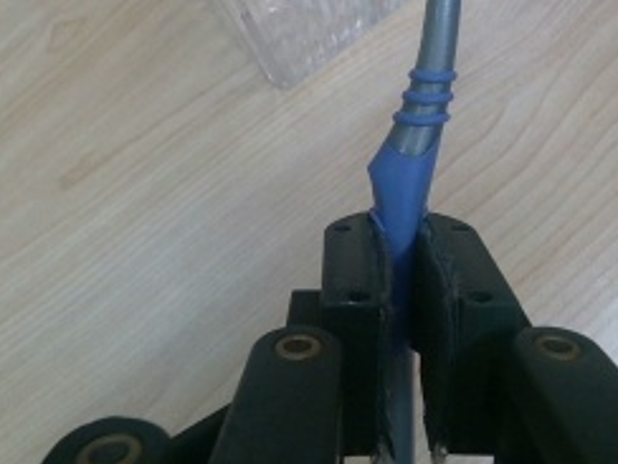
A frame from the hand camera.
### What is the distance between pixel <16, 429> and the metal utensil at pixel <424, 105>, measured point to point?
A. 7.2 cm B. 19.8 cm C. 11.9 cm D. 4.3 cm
B. 19.8 cm

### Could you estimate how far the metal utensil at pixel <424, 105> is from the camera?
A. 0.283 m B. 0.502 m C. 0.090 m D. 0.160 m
C. 0.090 m

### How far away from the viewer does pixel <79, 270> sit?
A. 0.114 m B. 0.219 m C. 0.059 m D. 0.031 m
B. 0.219 m

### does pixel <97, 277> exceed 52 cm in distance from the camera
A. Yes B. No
B. No

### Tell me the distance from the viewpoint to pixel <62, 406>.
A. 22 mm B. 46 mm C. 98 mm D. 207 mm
D. 207 mm

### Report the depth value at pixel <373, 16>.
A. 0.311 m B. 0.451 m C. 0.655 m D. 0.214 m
D. 0.214 m

